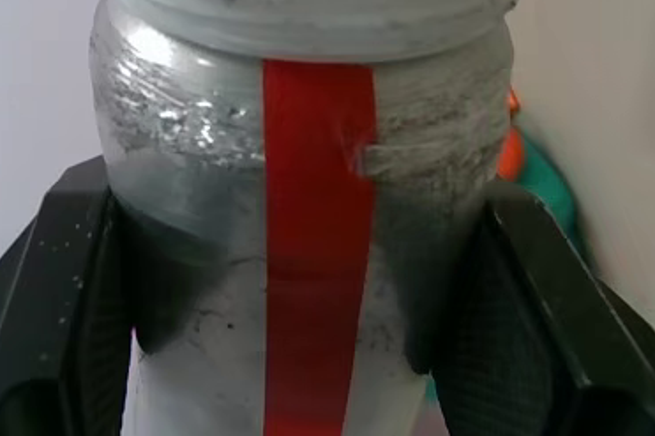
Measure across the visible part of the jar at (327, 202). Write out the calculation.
True span ≈ 3.7 cm
Endpoints: (113, 190), (477, 211)
Span in the image = √((477 - 113)² + (211 - 190)²) = 365 px
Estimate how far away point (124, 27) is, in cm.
6.6
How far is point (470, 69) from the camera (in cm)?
6.2
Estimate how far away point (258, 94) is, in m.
0.06
